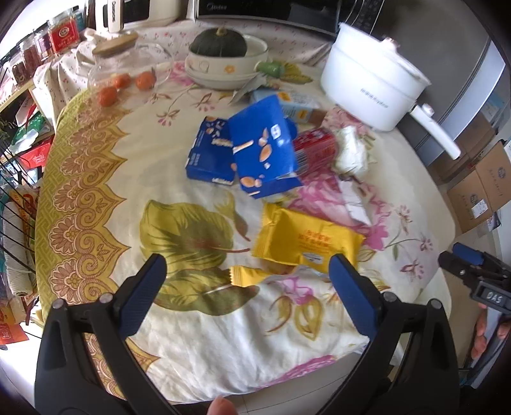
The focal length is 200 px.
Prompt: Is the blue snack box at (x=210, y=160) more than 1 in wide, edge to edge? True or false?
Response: True

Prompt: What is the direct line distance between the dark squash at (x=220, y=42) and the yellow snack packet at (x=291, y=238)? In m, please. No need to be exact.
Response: 0.32 m

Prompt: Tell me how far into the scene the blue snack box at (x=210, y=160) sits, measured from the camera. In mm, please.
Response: 215 mm

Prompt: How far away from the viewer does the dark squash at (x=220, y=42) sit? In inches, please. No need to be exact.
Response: 10 in

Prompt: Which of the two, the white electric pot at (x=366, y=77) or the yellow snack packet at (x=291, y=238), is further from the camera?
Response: The white electric pot

